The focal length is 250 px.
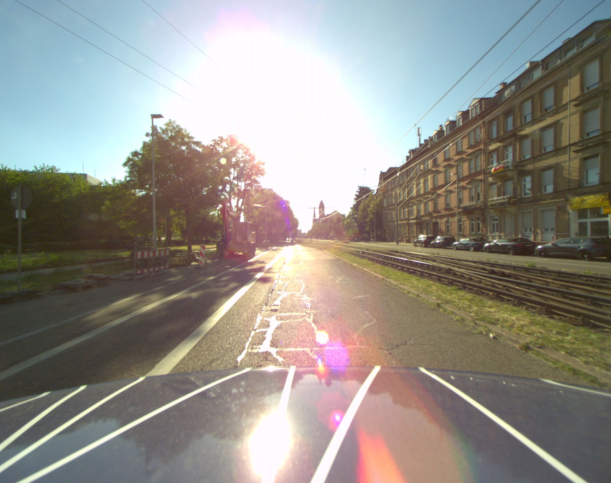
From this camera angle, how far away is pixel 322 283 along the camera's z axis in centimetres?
874

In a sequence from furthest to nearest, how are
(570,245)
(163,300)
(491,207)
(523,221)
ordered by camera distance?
(491,207)
(523,221)
(570,245)
(163,300)

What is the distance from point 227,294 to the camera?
25.7 ft

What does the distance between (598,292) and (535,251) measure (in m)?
18.1

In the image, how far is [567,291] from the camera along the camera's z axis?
277 inches

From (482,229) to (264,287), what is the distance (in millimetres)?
32098

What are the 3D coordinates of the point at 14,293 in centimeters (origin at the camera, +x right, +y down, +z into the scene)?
(-853, 151, 684)

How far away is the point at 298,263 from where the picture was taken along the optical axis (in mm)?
16124

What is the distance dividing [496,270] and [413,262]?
14.3 ft

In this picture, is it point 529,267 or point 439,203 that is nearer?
point 529,267

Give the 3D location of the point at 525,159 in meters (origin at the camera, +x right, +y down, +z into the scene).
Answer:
(20.98, -7.85, 25.32)

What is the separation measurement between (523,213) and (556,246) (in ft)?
32.0

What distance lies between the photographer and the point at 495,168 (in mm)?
27582

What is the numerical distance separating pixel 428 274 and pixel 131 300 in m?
9.85

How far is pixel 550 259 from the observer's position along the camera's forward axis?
56.4 ft

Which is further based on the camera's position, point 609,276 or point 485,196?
point 485,196

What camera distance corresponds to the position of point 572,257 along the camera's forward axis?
60.2 feet

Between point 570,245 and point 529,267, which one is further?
point 570,245

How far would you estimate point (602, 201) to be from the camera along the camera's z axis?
1926 cm

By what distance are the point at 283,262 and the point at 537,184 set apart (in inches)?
982

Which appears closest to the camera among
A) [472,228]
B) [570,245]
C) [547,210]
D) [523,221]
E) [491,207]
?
[570,245]

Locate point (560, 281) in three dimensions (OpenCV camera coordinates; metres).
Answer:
(8.56, 1.34, 8.95)

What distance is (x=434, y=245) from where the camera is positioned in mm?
33854
